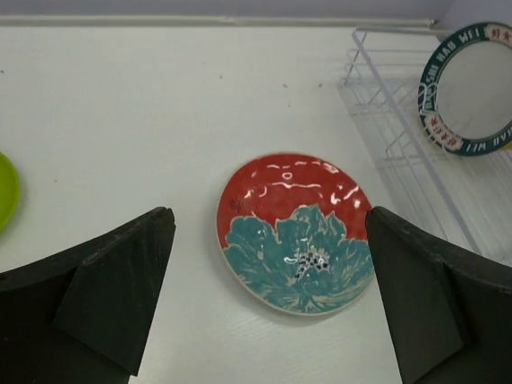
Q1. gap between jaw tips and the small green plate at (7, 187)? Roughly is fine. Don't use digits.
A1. thirty-six centimetres

